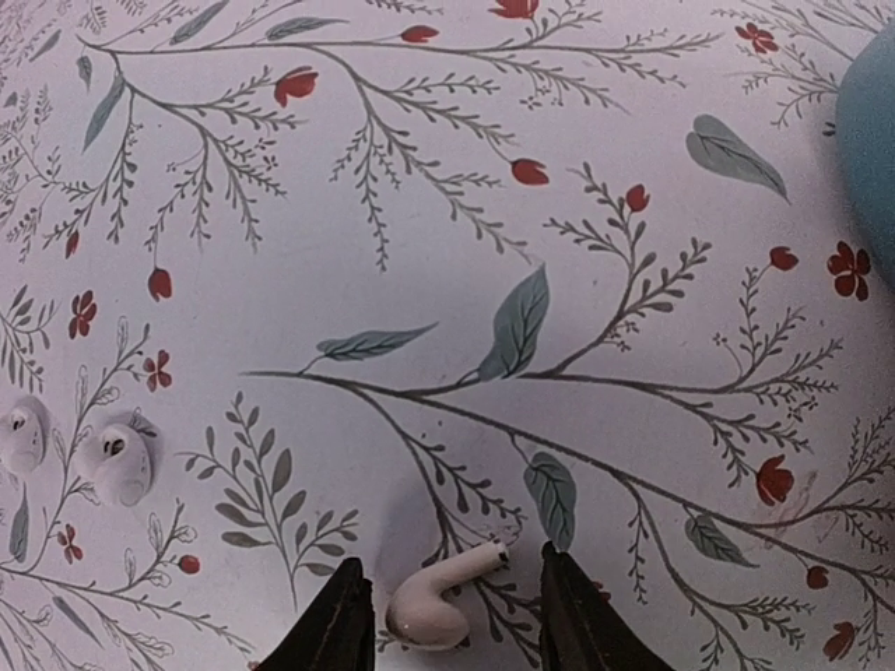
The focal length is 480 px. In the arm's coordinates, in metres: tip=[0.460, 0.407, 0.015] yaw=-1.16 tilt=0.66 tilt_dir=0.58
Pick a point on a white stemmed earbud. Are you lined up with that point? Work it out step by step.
White stemmed earbud: pixel (113, 460)
Going straight down, the gripper lands at: (456, 573)
Gap right in the image ≈ -0.091 m
Gap up in the image ≈ 0.022 m
Image right, in the arm's axes = (cos(yaw), sin(yaw)) = (cos(-1.16), sin(-1.16)) = (0.399, -0.917)
Image up, in the arm's axes = (-sin(yaw), cos(yaw)) = (0.917, 0.399)
Move = gap right * image right + gap up * image up = -0.091 * (0.399, -0.917) + 0.022 * (0.917, 0.399) = (-0.016, 0.092) m
New position = tip + move = (0.460, 0.407) + (-0.016, 0.092) = (0.444, 0.499) m
Length of the move = sqrt((-0.016)^2 + 0.092^2) = 0.093 m
Lined up (within 0.02 m)? 0.093 >= 0.02, so no
